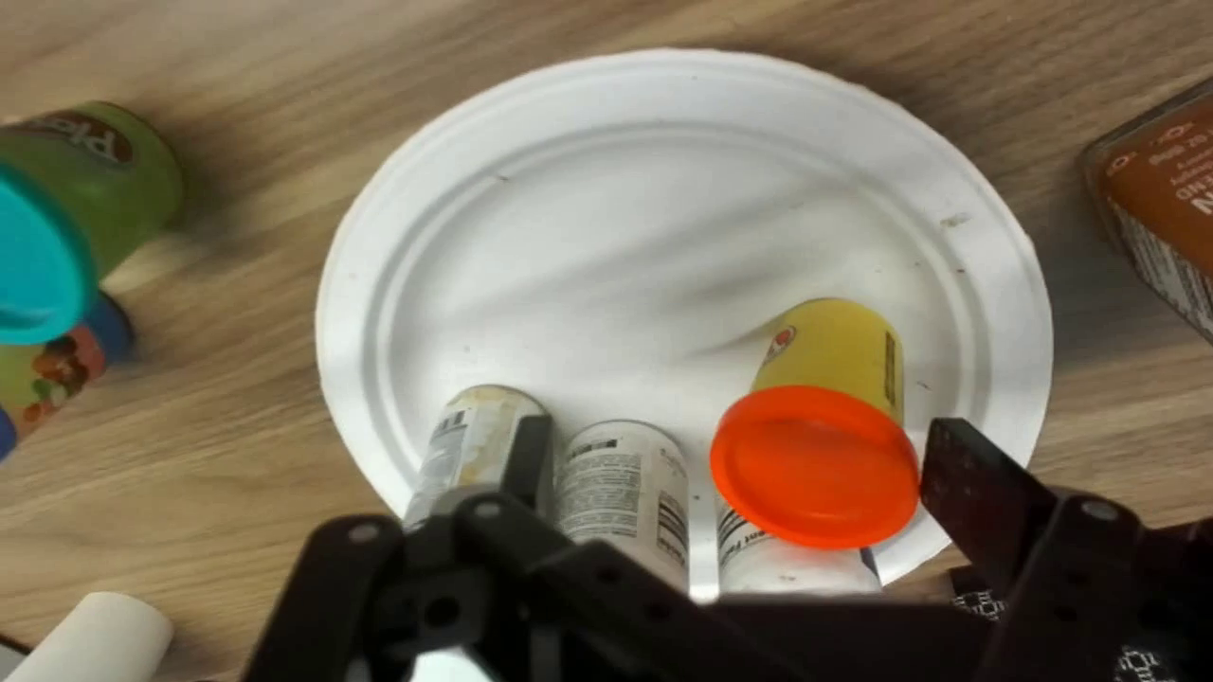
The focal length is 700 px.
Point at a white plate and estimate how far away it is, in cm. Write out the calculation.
Pixel: (655, 192)
Edge pixels: (351, 451), (983, 178)
Apparent size = sqrt((983 - 351)^2 + (451 - 178)^2) = 688 px
Real size ≈ 20.5 cm
Distance = focal length * real size / apparent size = 700 * 20.5 / 688 = 20.9 cm
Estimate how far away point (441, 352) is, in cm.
22.9
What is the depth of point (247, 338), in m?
0.238
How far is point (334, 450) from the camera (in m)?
0.266
